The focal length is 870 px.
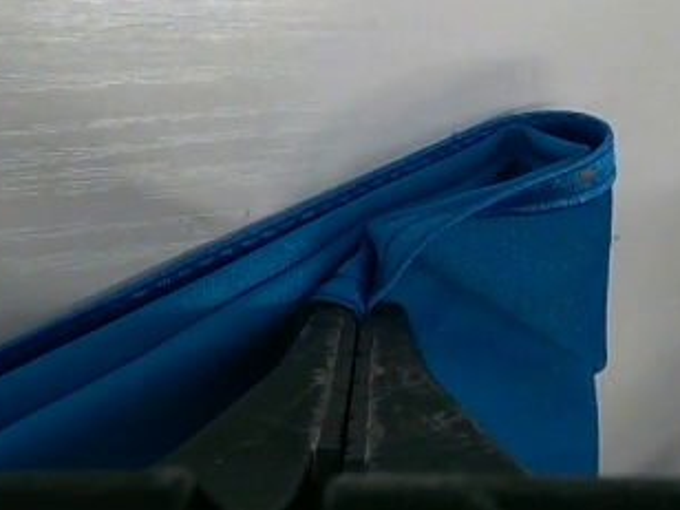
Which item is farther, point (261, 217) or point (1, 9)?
point (261, 217)

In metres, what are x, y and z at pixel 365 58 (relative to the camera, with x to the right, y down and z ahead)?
(0.004, -0.033, 0.144)

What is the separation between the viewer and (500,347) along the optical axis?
0.568ft

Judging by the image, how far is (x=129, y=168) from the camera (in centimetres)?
12.5

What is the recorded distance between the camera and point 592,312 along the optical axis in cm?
18.6

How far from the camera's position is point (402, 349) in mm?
115

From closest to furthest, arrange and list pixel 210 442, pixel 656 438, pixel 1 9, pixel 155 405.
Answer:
pixel 210 442
pixel 1 9
pixel 155 405
pixel 656 438

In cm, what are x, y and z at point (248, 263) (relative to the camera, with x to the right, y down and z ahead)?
(-1.4, 0.1, 13.6)

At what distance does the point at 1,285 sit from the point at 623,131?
0.14 m

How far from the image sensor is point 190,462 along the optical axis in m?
0.08

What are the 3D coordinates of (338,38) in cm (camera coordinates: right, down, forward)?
(0.0, -3.5, 14.0)

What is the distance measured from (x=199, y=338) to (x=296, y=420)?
45mm

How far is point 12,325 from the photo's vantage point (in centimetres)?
12.2

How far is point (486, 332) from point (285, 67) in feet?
0.22

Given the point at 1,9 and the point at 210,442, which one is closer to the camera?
the point at 210,442

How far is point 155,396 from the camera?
132 mm

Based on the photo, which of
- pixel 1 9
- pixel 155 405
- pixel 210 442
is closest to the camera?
pixel 210 442

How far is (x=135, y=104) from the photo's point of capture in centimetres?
12.3

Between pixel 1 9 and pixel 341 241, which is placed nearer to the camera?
pixel 1 9

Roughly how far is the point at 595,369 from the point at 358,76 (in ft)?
0.31

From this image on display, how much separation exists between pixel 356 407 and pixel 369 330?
0.095 feet

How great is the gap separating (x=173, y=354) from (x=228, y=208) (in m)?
0.02

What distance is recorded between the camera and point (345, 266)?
0.14 meters
